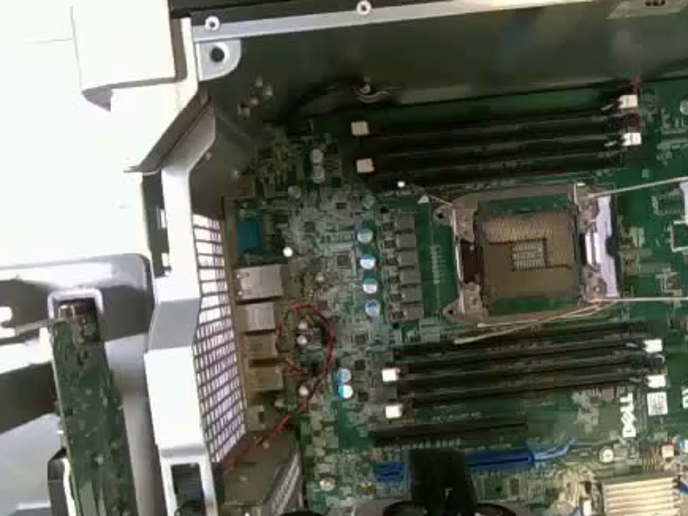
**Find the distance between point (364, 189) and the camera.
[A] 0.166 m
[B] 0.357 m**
[B] 0.357 m

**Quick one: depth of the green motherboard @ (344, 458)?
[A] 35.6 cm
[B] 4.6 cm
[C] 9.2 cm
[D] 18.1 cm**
[A] 35.6 cm

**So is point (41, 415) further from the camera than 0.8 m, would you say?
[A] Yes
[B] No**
[B] No

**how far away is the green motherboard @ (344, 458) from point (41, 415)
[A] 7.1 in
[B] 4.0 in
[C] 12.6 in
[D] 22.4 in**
[A] 7.1 in

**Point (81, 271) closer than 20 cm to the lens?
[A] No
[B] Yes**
[A] No

